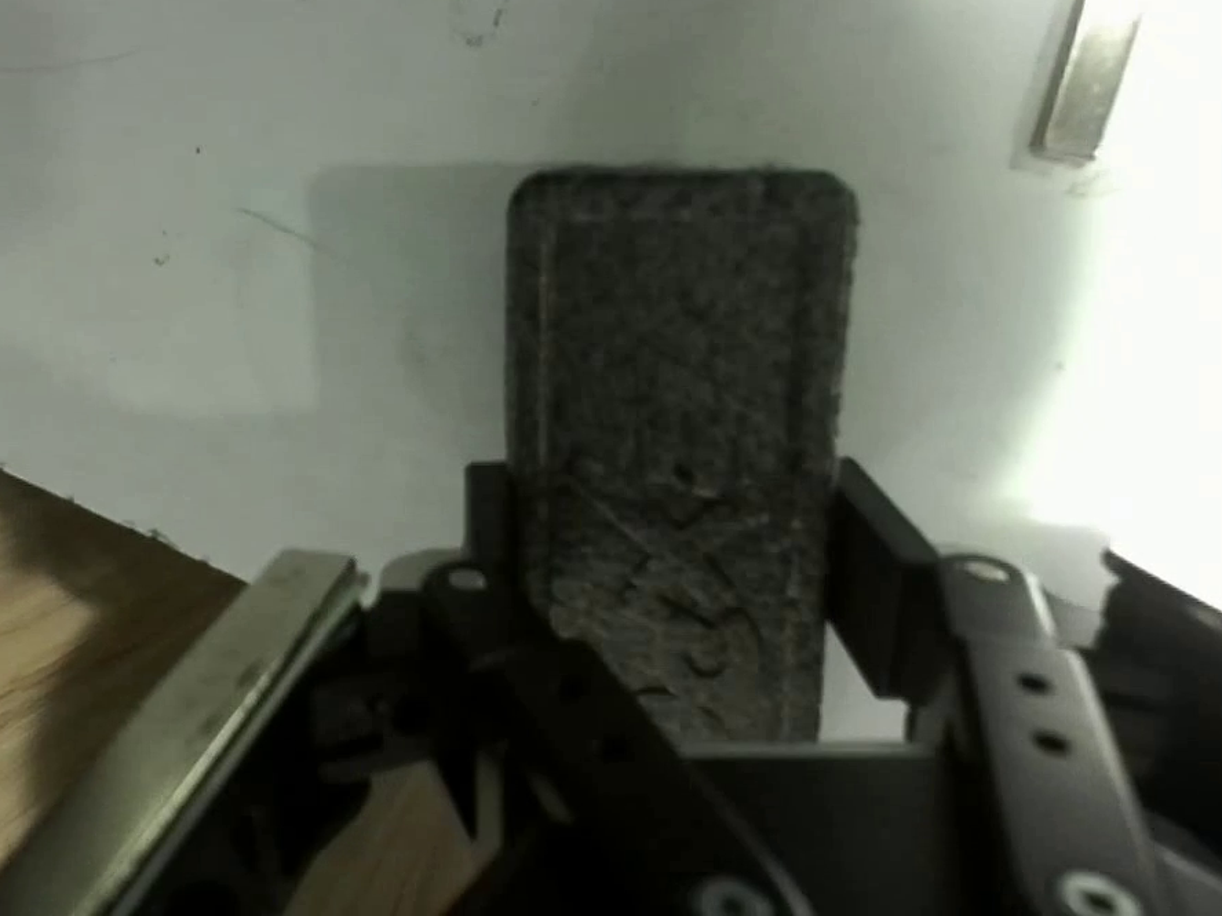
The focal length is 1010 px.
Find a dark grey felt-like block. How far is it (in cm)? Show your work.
Location: (686, 324)
Edge pixels: (507, 451), (835, 457)
Span in the image = sqrt((835 - 507)**2 + (457 - 451)**2) = 328 px
True span ~ 4.7 cm
Depth = focal length * true span / span in the image = 1010 * 4.7 / 328 = 14.5 cm
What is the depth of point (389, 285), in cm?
19.3
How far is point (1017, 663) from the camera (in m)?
0.100
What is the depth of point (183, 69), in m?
0.194
